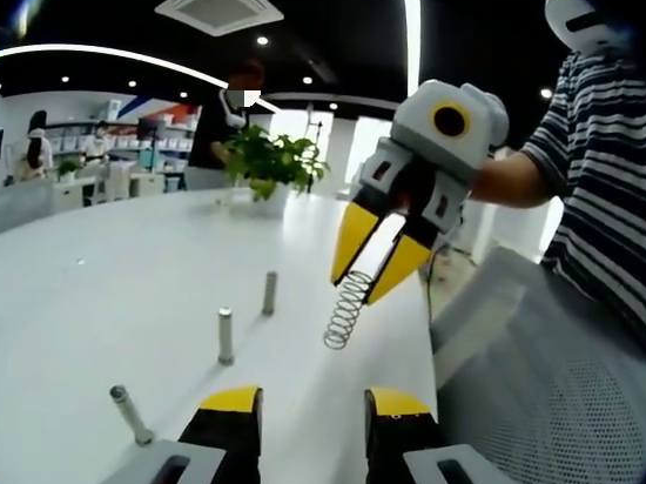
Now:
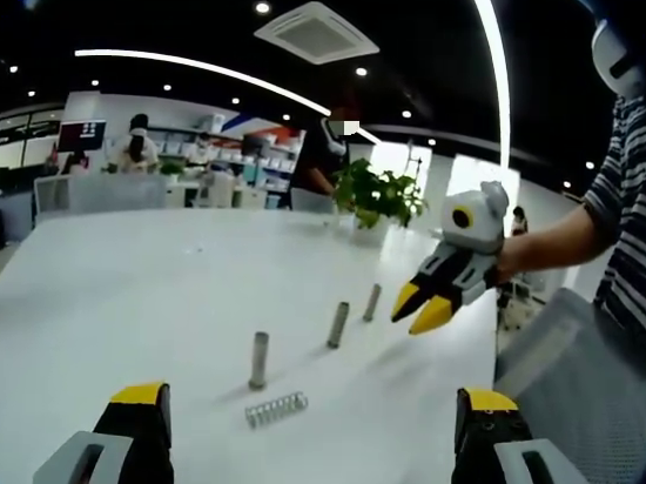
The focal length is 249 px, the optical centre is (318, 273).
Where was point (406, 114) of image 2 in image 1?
[308, 80]
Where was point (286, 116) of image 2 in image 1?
[183, 94]
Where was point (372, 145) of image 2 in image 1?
[272, 114]
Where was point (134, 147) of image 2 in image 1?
[32, 152]
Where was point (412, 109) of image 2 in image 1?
[314, 75]
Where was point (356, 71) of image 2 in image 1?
[257, 40]
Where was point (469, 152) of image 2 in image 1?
[372, 113]
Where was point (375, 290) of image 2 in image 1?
[270, 279]
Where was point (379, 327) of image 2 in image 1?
[284, 319]
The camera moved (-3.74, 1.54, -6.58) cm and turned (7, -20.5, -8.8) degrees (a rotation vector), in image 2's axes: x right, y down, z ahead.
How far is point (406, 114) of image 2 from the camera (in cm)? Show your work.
In image 1: (308, 80)
Lens distortion: too large to triangulate
Estimated depth ≈ 377.7 cm
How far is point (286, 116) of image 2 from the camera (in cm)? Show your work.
In image 1: (183, 94)
Lens distortion: too large to triangulate
Estimated depth ≈ 466.6 cm
